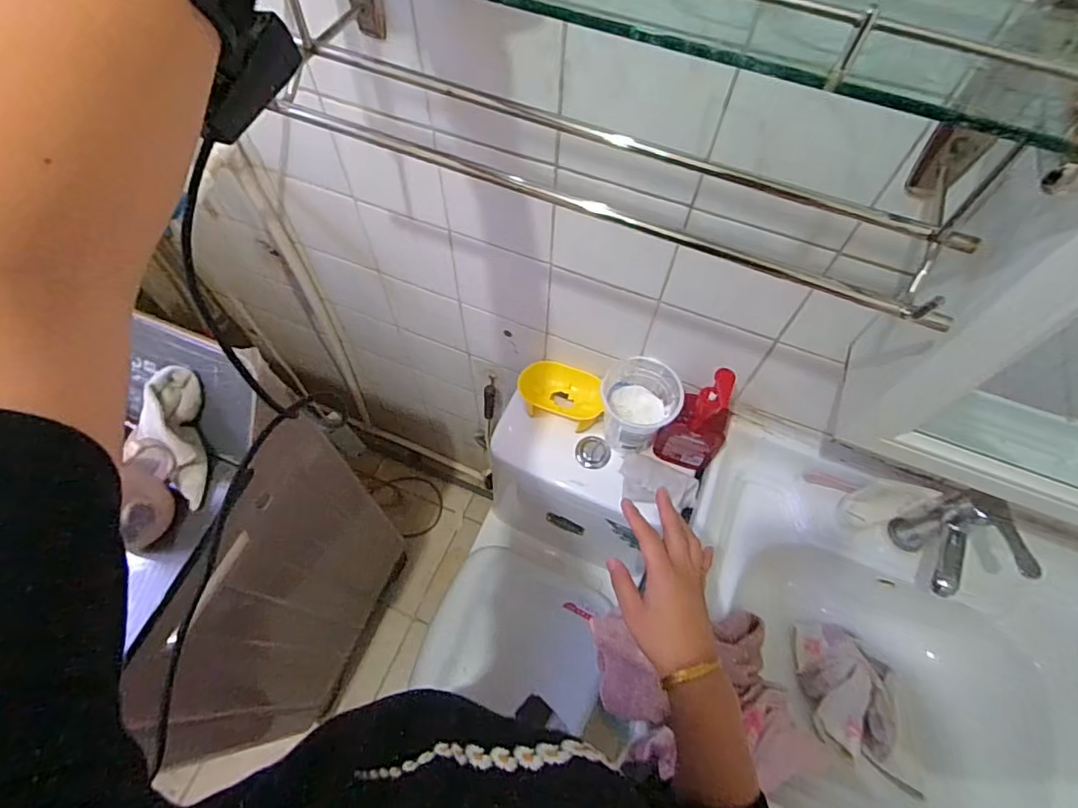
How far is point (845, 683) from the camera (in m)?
0.786
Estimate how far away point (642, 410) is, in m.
0.789
